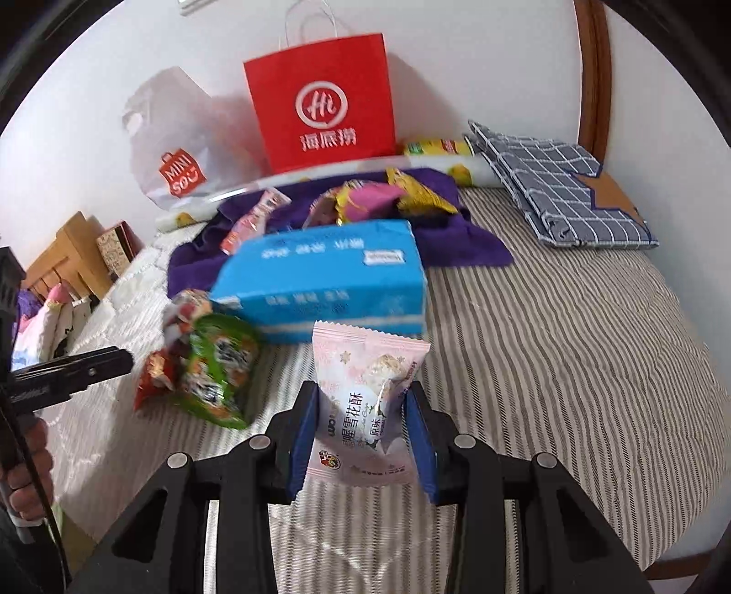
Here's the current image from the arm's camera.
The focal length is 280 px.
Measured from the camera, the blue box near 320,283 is 18 cm away.
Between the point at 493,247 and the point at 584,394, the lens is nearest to the point at 584,394.
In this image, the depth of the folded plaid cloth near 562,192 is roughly 31 cm.
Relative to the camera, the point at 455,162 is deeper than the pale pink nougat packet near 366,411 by 28 cm.
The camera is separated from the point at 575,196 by 30 cm.
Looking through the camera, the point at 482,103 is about 41 cm away.
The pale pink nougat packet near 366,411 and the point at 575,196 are 43 cm apart.
